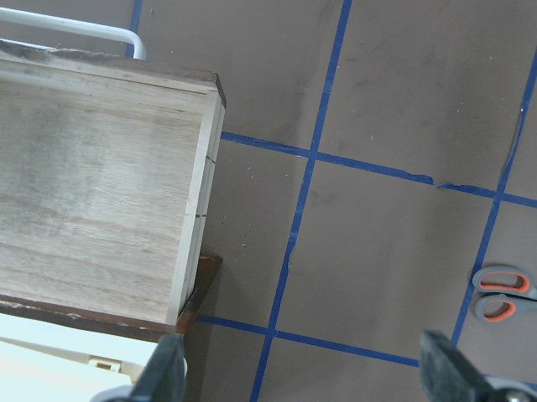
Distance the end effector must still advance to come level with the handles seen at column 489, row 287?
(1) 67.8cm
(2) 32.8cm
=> (2)
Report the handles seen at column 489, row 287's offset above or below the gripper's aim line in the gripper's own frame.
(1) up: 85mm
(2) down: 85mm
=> (2)
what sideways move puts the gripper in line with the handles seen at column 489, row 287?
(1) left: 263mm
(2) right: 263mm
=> (2)
